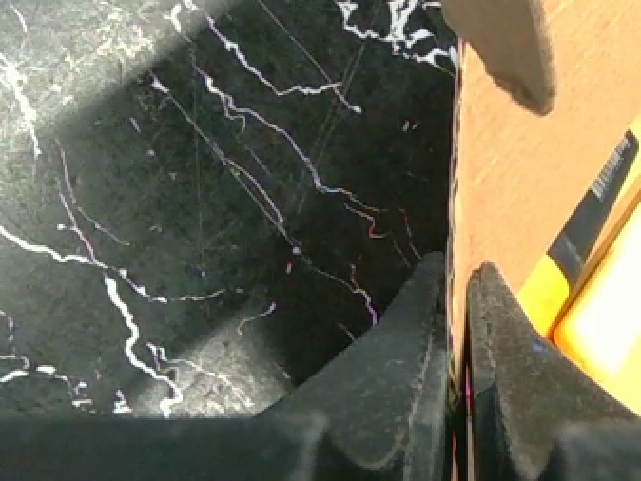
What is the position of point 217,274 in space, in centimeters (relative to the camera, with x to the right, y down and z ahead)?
(-2.7, 0.9, 23.5)

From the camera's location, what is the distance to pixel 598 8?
0.14 meters

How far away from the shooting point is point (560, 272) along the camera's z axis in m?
0.25

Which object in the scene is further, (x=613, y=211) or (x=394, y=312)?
(x=613, y=211)

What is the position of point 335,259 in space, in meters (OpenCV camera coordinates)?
(0.005, 0.005, 0.250)

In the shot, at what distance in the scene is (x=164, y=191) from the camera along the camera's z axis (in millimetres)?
231

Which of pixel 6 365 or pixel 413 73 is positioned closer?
pixel 6 365

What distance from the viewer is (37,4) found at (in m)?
0.22

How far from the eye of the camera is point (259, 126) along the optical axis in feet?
0.80

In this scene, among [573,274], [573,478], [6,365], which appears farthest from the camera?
[573,274]

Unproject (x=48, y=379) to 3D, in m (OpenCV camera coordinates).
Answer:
(-0.064, 0.033, 0.218)

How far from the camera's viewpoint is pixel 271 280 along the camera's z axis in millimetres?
241

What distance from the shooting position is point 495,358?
0.10m

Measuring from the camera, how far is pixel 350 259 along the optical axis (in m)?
0.25

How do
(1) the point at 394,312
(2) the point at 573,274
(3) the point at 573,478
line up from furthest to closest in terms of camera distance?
(2) the point at 573,274 → (1) the point at 394,312 → (3) the point at 573,478

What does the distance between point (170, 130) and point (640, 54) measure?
0.13m

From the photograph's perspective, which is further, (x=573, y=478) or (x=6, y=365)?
(x=6, y=365)

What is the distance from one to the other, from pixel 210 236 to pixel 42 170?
0.148 feet

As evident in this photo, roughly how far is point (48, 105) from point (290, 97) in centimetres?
6.5

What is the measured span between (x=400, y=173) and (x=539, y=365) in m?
0.17

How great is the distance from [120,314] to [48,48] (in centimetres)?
7.0

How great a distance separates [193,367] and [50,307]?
39mm

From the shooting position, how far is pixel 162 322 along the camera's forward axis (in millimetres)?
229
